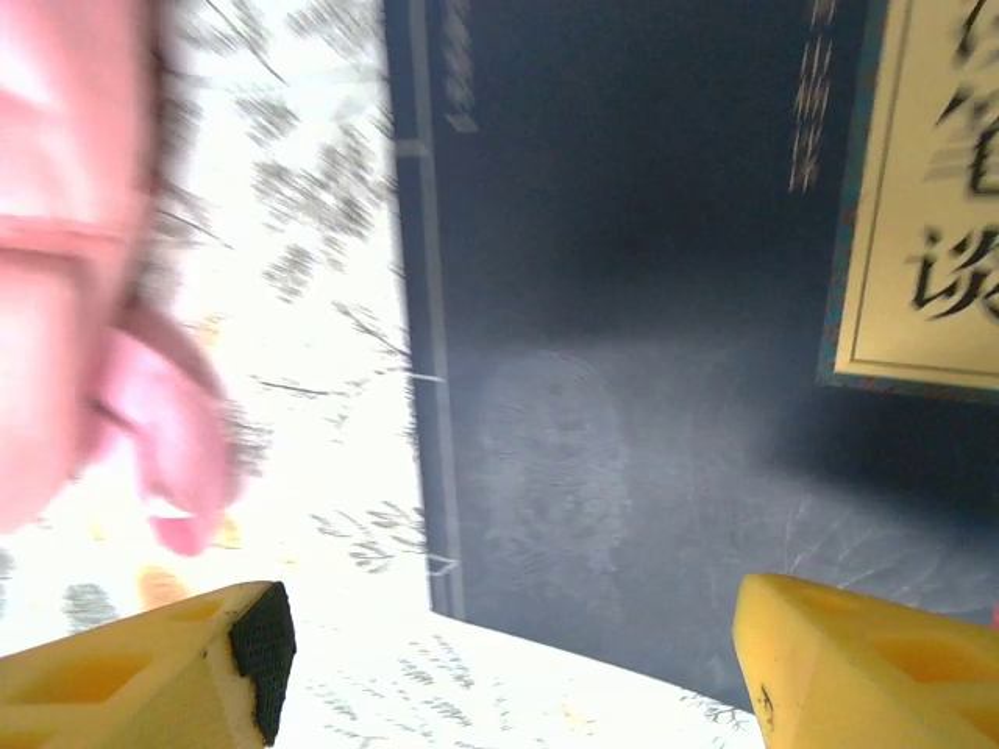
Before approaching the bag at [63, 281], how far must I move horizontally and vertically to be lined up? Use a full sentence.
Answer:
To face the bag at [63, 281] head-on, the hand should translate 10.4 cm left and 3.2 cm up.
